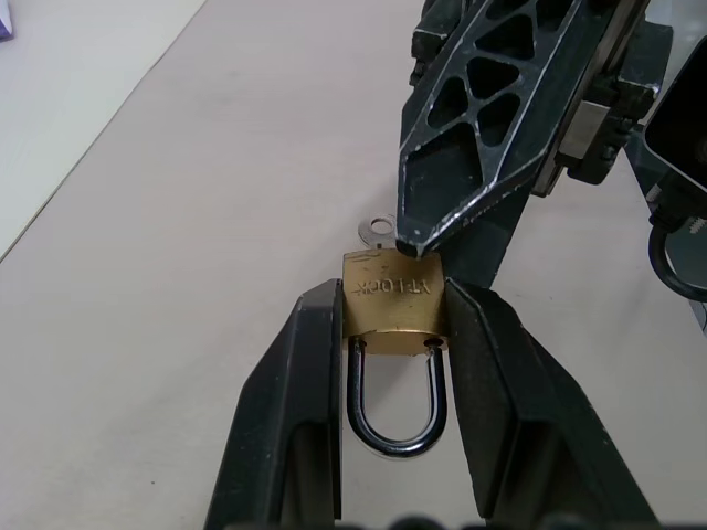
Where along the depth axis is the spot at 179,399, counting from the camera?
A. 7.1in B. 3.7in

A. 7.1in

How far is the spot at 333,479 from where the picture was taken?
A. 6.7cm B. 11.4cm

A. 6.7cm

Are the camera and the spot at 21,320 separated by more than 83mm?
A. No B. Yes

B. Yes

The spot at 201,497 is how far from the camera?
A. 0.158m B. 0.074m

A. 0.158m

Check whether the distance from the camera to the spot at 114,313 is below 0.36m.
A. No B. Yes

B. Yes

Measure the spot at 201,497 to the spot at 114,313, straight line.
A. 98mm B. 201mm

A. 98mm

